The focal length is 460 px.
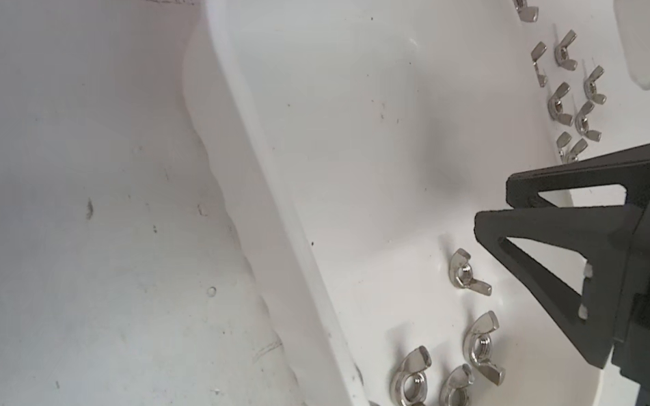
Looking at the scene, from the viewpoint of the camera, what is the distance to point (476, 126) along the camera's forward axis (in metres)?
0.288

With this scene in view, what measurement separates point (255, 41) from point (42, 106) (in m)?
0.081

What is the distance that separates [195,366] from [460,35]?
0.221m

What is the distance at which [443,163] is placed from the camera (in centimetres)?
27.0

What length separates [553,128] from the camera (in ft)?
1.103

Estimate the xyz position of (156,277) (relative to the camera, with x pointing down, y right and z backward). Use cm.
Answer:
(2.6, -5.8, -19.0)

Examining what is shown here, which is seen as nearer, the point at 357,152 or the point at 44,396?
the point at 44,396

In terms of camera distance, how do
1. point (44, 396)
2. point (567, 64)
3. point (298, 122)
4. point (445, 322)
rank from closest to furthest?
point (44, 396) → point (298, 122) → point (445, 322) → point (567, 64)

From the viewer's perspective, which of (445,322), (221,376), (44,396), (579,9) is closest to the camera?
(44,396)

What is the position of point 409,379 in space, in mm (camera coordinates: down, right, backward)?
(86, 45, -236)

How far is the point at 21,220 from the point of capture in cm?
17.4

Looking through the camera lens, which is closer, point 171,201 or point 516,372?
point 171,201

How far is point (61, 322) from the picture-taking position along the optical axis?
175mm

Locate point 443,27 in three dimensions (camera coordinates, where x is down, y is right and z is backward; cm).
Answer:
(-10.2, 7.4, -27.6)

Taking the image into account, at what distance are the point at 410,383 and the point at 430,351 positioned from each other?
0.020m

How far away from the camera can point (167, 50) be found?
7.93 inches

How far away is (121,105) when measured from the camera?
192mm

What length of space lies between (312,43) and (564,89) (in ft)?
0.739

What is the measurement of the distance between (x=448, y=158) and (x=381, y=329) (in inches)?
4.12

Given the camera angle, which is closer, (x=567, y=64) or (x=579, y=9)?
(x=567, y=64)

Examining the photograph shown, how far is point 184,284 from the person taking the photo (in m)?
0.193

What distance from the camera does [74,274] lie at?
0.586 ft

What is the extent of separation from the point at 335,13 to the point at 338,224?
10.3 cm
